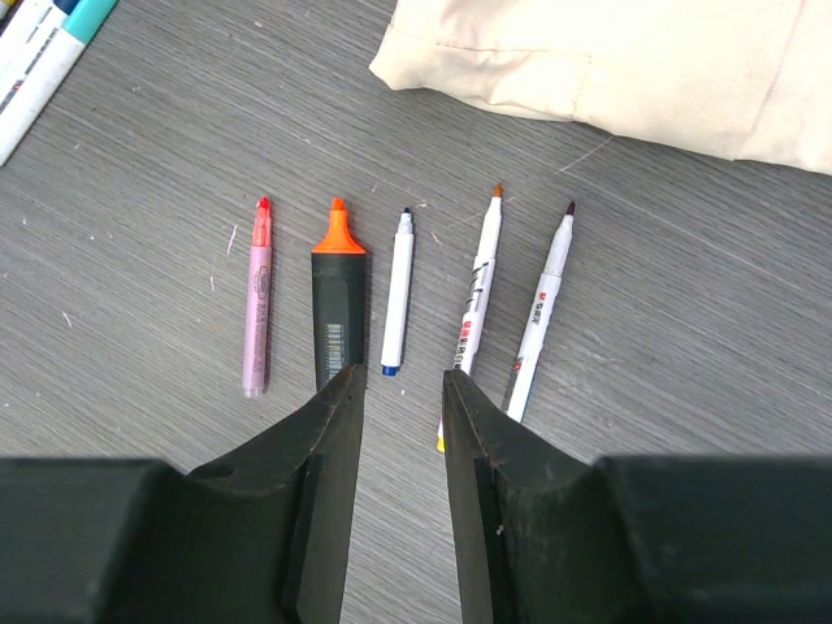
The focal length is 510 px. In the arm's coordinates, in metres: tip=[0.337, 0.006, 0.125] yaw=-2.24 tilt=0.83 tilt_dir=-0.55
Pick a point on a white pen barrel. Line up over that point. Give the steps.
White pen barrel: pixel (403, 250)
Where the gripper would land: (432, 340)
Offset right in the image ≈ -0.013 m
Offset up in the image ≈ 0.046 m
Image right, in the arm's axes = (cos(yaw), sin(yaw)) = (cos(-2.24), sin(-2.24)) = (-0.620, -0.784)
Image up, in the arm's axes = (-sin(yaw), cos(yaw)) = (0.784, -0.620)
Move = offset right * image right + offset up * image up = -0.013 * (-0.620, -0.784) + 0.046 * (0.784, -0.620) = (0.044, -0.018) m
Target = tip + move = (0.337, 0.006) + (0.044, -0.018) = (0.381, -0.012) m
Distance to move = sqrt(0.044^2 + (-0.018)^2) = 0.048 m
Lined up to begin with (within 0.02 m)? 0.048 >= 0.02, so no
